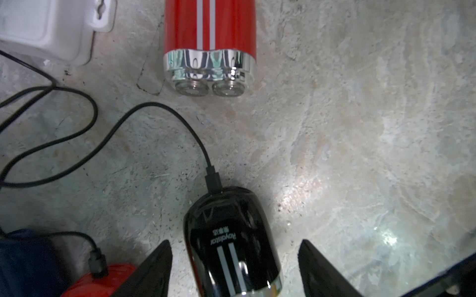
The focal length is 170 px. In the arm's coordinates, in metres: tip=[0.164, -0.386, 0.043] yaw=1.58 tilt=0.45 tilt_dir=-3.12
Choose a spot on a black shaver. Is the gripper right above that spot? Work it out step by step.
Black shaver: at (226, 221)
Where the gripper would land: (235, 244)
Error right in the image ~ -0.005 m
Error up in the image ~ 0.014 m
Image right, in the arm's axes = (cos(yaw), sin(yaw)) = (cos(1.58), sin(1.58)) = (-0.009, 1.000)
Image up, in the arm's axes = (-sin(yaw), cos(yaw)) = (-1.000, -0.009)
Move = error right * image right + error up * image up = -0.005 * (-0.009, 1.000) + 0.014 * (-1.000, -0.009) = (-0.014, -0.005) m
New position = tip + move = (0.164, -0.386) + (-0.014, -0.005) = (0.150, -0.391) m
Distance to move = sqrt((-0.014)**2 + (-0.005)**2) = 0.015 m
Lined up (within 0.02 m)? 0.015 < 0.02, so yes
